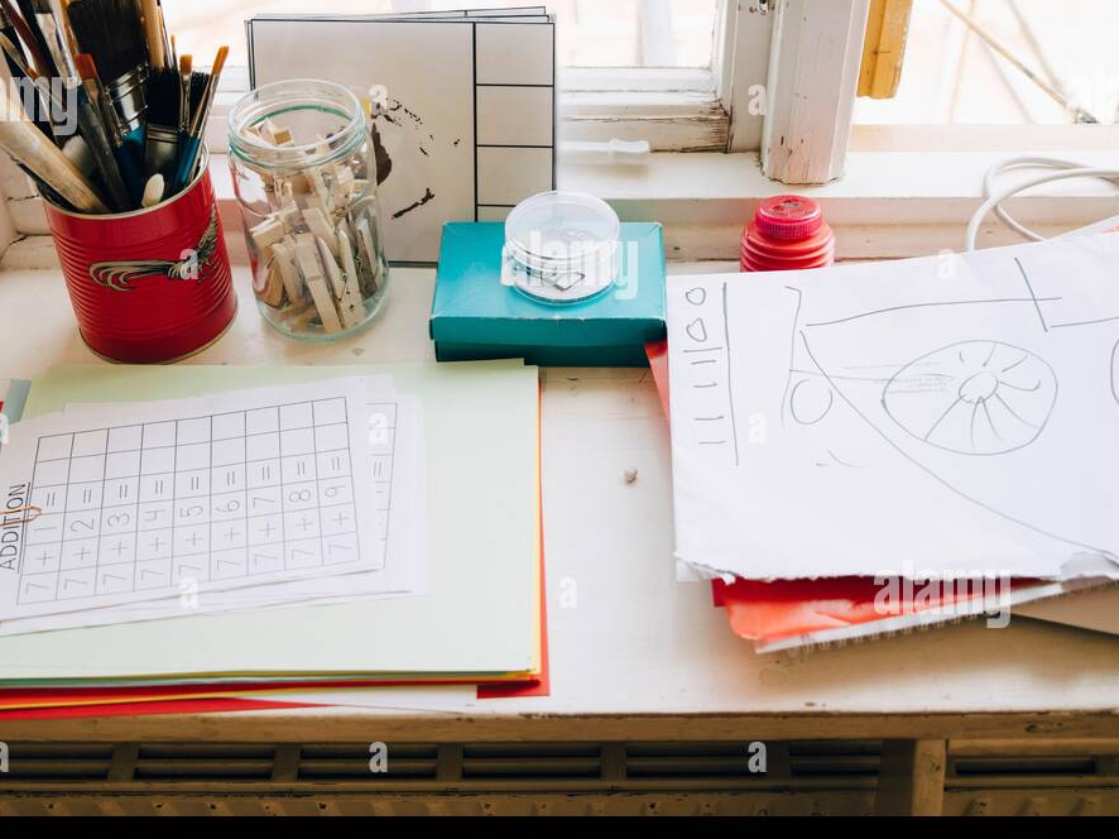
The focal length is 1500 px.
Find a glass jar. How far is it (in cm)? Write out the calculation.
Position in the image: (307, 206)
Edges: (288, 81), (330, 341)
Apparent span = sqrt((330 - 288)**2 + (341 - 81)**2) = 263 px
Real span ~ 19.4 cm
Distance = focal length * real span / apparent span = 1500 * 19.4 / 263 = 110.6 cm
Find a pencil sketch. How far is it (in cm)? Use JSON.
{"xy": [974, 416], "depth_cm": 98.3}
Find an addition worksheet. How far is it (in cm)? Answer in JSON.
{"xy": [179, 498], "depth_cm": 99.2}
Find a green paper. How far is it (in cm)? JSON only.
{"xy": [325, 633], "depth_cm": 91.6}
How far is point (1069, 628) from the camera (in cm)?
92.4
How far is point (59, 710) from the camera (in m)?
0.893
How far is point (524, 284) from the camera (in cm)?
109.8
